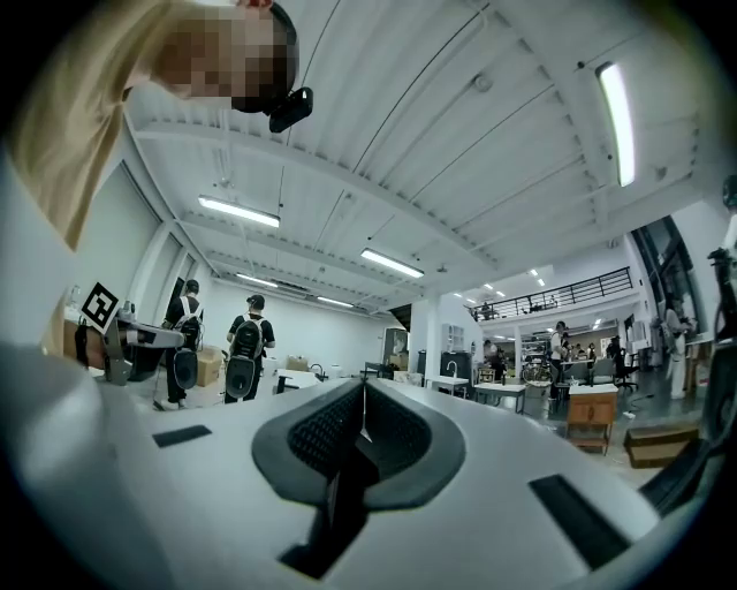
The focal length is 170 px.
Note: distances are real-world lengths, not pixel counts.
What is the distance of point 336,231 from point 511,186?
2.406 m

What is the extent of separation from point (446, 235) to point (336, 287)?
139.97 inches

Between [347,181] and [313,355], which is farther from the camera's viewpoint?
[313,355]

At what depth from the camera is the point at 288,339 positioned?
4.625 metres

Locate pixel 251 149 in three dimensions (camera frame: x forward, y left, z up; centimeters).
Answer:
(116.1, 108.8, 133.3)

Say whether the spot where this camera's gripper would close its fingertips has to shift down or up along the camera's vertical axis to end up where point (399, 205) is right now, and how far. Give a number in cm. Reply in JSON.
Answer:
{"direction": "up", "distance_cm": 101.8}

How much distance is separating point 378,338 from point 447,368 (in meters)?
2.486

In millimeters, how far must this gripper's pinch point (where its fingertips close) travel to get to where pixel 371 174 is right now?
2017

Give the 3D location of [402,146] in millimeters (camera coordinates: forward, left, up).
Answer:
(1313, -316, 1339)

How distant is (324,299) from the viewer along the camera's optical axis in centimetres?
498.7

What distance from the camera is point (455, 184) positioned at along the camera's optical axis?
158.8 centimetres

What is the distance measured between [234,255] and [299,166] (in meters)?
3.598

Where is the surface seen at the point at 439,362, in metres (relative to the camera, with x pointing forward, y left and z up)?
(3.396, -1.514, -1.501)

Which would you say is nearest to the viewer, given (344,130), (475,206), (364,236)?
(344,130)

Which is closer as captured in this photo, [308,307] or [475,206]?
[475,206]

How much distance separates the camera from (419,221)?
1.916 m

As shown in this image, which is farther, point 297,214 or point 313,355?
point 313,355

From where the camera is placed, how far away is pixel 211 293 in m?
4.083

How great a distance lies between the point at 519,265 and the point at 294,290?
534.2 cm

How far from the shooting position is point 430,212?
2.028 m

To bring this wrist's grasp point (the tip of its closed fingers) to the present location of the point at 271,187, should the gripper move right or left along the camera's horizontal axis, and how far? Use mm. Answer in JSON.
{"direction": "left", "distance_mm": 1210}

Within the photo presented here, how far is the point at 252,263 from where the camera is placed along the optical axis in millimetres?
3896

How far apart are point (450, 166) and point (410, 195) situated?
555 millimetres

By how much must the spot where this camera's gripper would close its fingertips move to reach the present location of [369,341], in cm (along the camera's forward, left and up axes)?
(514.2, -3.4, -148.8)

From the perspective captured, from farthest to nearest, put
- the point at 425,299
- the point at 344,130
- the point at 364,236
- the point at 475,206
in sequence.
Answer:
the point at 425,299 → the point at 364,236 → the point at 475,206 → the point at 344,130

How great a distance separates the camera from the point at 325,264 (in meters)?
3.279

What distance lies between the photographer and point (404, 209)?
184.4 centimetres
